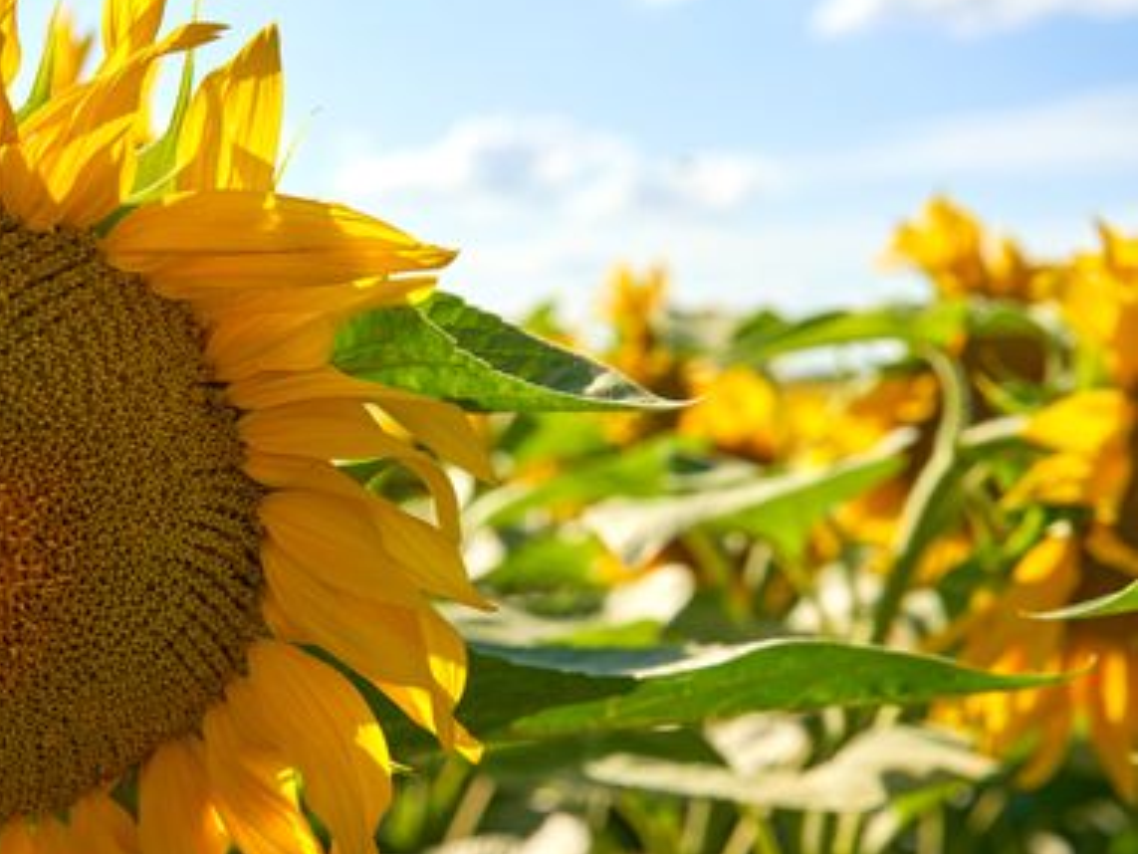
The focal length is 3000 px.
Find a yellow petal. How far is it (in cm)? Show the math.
Location: (258, 243)
Opposite edges: (106, 240), (452, 255)
Size in pixels = √((452 - 106)² + (255 - 240)²) = 346 px
Actual size ≈ 8.1 cm
Distance = focal length × actual size / size in pixels = 3000 × 8.1 / 346 = 70.2 cm
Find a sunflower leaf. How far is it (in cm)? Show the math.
Location: (700, 682)
Opposite edges: (467, 694), (1058, 676)
Size in pixels = √((1058 - 467)² + (694 - 676)²) = 591 px
Actual size ≈ 15.1 cm
Distance = focal length × actual size / size in pixels = 3000 × 15.1 / 591 = 76.6 cm
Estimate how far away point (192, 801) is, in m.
0.757
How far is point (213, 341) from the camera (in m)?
0.730
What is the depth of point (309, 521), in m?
0.736
